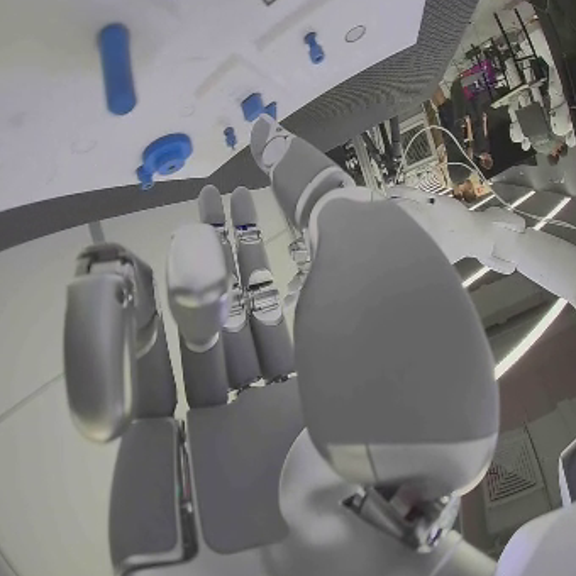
Operator: Give me the depth of the spot at pixel (410, 27).
Options: 16 centimetres | 30 centimetres | 9 centimetres | 5 centimetres
Robot: 16 centimetres
Operator: Give me the depth of the spot at pixel (175, 195).
Options: 42 centimetres | 21 centimetres | 5 centimetres | 10 centimetres
Robot: 42 centimetres
Operator: Give me the depth of the spot at pixel (444, 53).
Options: 16 centimetres | 23 centimetres
Robot: 23 centimetres
Operator: Give me the depth of the spot at pixel (432, 66).
Options: 28 centimetres | 74 centimetres | 45 centimetres
Robot: 28 centimetres
Operator: Give me the depth of the spot at pixel (463, 83).
Options: 149 centimetres | 78 centimetres | 286 centimetres
Robot: 149 centimetres
